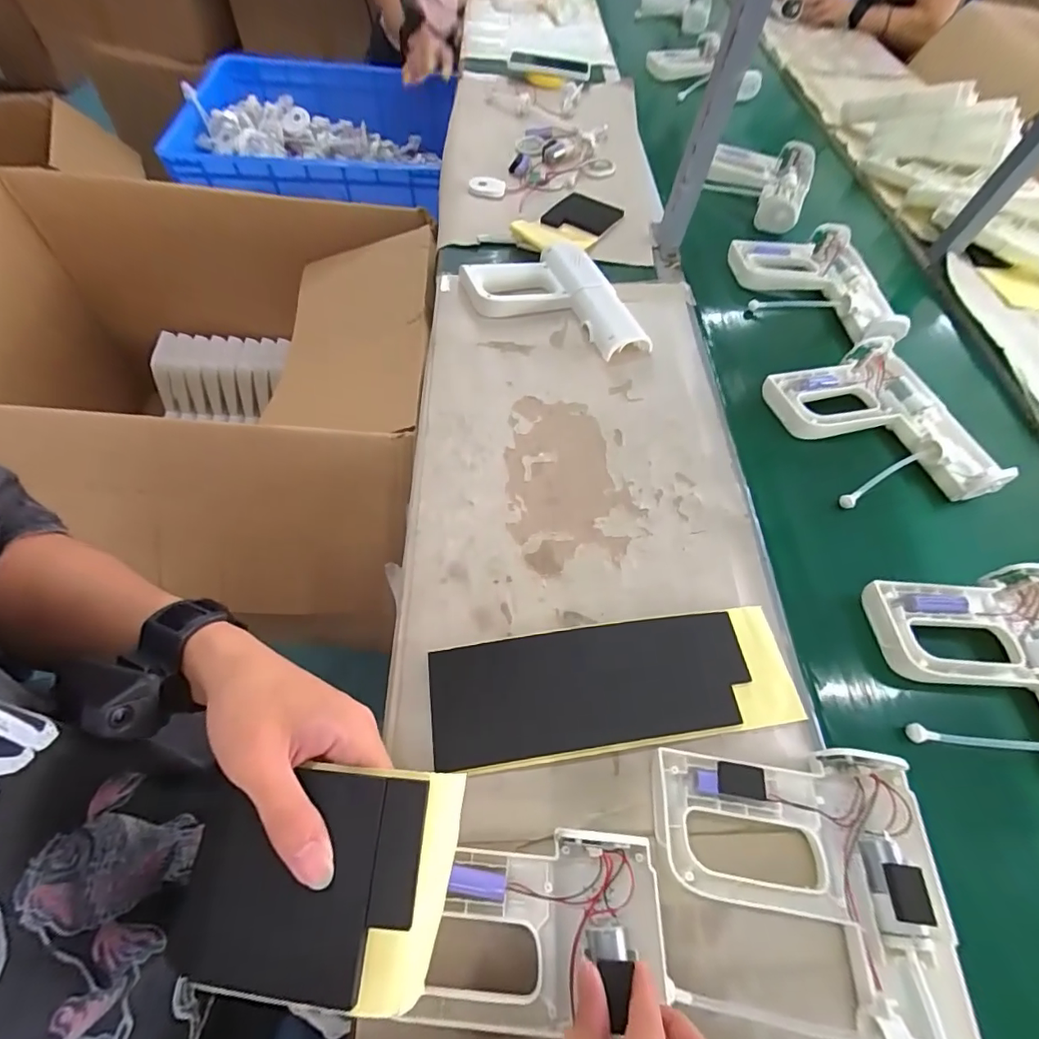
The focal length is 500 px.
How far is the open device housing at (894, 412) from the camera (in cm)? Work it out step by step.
Edges: (763, 383), (1017, 474)
True size ≈ 30.9 cm
Size in pixels = √((1017 - 763)² + (474 - 383)²) = 270 px
Distance = focal length · true size / size in pixels = 500 · 30.9 / 270 = 57.2 cm
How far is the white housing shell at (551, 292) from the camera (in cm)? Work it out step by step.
Edges: (459, 271), (652, 342)
True size ≈ 25.1 cm
Size in pixels = √((652 - 459)² + (342 - 271)²) = 206 px
Distance = focal length · true size / size in pixels = 500 · 25.1 / 206 = 60.9 cm
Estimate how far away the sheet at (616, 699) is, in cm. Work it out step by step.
Edges: (432, 719), (784, 661)
True size ≈ 28.8 cm
Size in pixels = √((784 - 432)² + (719 - 661)²) = 357 px
Distance = focal length · true size / size in pixels = 500 · 28.8 / 357 = 40.3 cm
